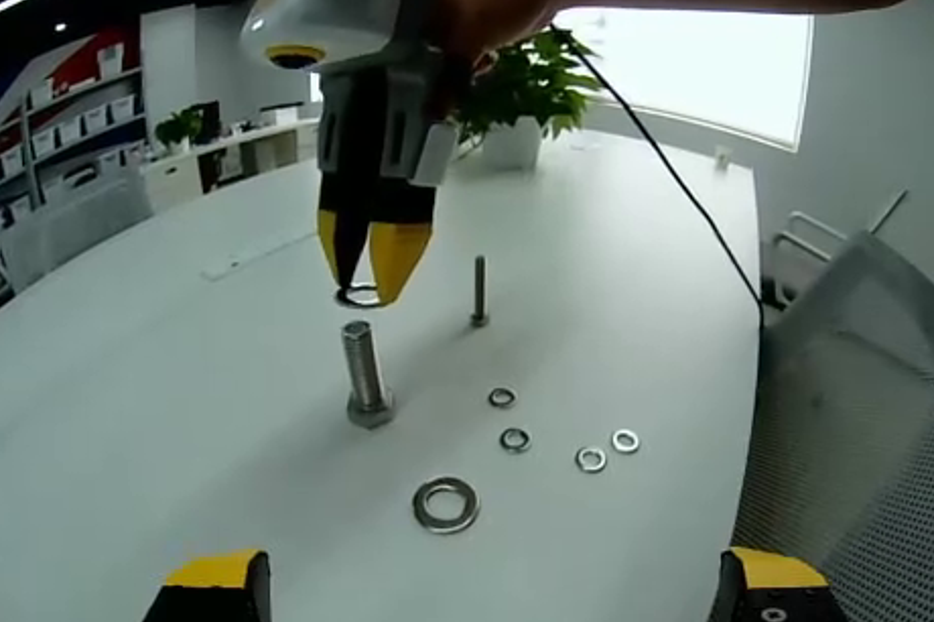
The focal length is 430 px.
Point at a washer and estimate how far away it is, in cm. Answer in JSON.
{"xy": [443, 484], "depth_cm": 23.3}
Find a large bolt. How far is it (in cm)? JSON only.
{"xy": [370, 411], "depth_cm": 26.5}
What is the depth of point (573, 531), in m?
0.210
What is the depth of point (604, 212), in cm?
66.8
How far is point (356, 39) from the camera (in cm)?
12.9
